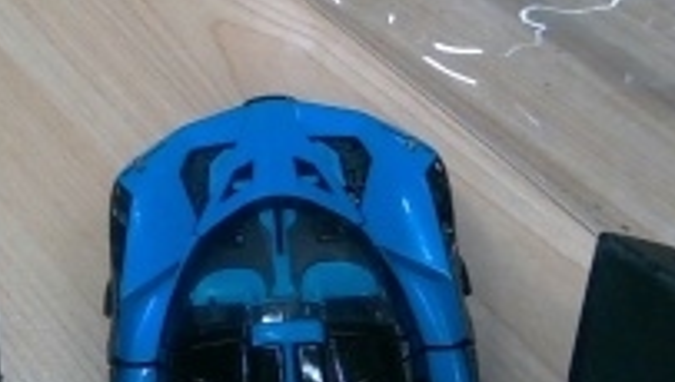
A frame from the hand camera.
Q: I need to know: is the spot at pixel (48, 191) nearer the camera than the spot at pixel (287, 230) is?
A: No.
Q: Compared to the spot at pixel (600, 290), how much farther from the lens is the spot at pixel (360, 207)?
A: 46 millimeters.
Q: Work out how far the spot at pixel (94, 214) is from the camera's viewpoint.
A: 165 millimeters.
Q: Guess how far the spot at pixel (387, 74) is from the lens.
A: 188 millimeters.
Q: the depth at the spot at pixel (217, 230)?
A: 138 millimeters.
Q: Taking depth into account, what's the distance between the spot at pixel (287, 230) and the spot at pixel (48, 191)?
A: 68 millimeters.
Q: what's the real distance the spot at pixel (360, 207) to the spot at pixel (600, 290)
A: 55 millimeters.
